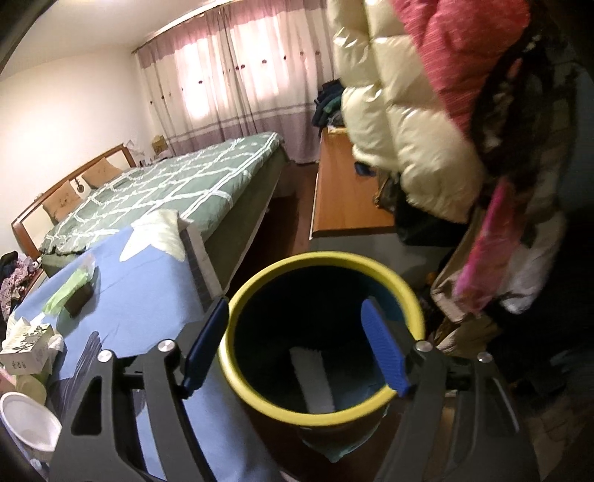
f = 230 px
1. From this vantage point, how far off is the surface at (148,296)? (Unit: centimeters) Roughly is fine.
24cm
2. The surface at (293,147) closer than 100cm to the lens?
nope
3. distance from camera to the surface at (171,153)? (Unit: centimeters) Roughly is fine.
286cm
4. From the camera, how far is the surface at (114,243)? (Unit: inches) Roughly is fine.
13in
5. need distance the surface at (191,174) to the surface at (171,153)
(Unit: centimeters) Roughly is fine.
208cm
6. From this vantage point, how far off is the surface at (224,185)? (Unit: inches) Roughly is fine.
40in
